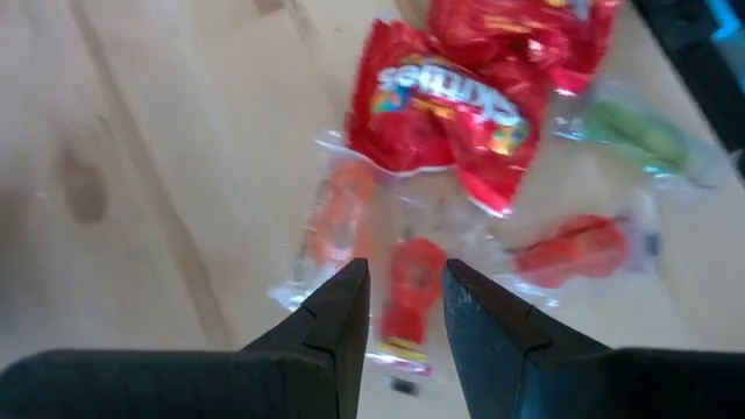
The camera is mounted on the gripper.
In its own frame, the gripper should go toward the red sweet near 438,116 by 1 centimeter to the right and 4 centimeters up.
